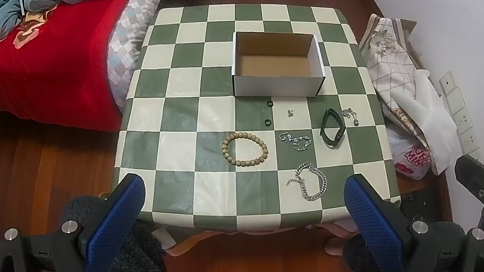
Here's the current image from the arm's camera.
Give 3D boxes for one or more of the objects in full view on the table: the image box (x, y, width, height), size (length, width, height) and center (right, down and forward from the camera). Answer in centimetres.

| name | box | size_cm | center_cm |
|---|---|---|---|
| white cardboard box | [232, 32, 93, 65] | [19.2, 13.9, 7.1] | [7.5, -15.1, 49.4] |

